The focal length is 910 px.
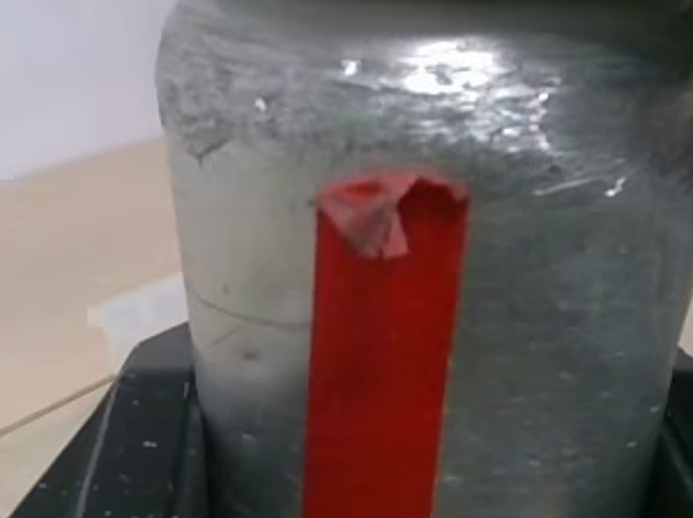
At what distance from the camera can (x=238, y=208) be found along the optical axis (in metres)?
0.063

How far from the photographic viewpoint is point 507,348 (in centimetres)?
6.0

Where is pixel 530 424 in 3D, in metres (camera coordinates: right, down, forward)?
(0.013, 0.011, 0.062)

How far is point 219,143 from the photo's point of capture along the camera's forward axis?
0.062 meters

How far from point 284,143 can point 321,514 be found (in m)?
0.026

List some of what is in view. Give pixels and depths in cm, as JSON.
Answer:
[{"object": "jar", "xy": [438, 408], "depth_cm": 6.1}]

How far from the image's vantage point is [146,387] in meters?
0.074

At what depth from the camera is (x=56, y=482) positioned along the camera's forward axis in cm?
6.7

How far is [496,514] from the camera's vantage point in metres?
0.065

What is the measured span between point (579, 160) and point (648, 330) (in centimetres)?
1.4

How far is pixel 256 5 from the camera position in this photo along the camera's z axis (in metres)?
0.061

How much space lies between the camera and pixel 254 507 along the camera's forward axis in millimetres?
71

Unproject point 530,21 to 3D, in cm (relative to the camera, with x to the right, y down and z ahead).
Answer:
(1.2, -1.5, 5.8)

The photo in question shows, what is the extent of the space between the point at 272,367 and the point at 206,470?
0.015 m
